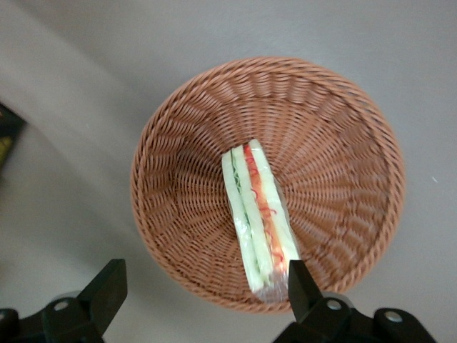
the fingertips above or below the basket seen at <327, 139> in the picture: below
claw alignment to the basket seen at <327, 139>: right 12.6 cm, up 6.6 cm
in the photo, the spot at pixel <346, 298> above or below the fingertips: below
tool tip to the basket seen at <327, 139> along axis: 17.0 cm
